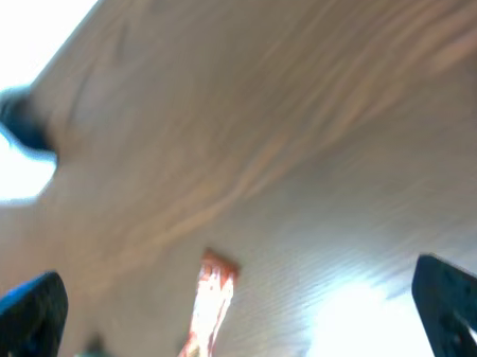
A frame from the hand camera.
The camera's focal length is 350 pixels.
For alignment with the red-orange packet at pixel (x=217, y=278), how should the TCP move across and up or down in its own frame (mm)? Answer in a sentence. The sideways and vertical offset from the gripper's axis to the red-orange packet at pixel (x=217, y=278) is 17 mm to the left and 241 mm down.
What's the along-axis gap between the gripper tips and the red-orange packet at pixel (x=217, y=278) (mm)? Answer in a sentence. Along the gripper's pointing direction, the red-orange packet at pixel (x=217, y=278) lies ahead of the fingertips by 265 mm.
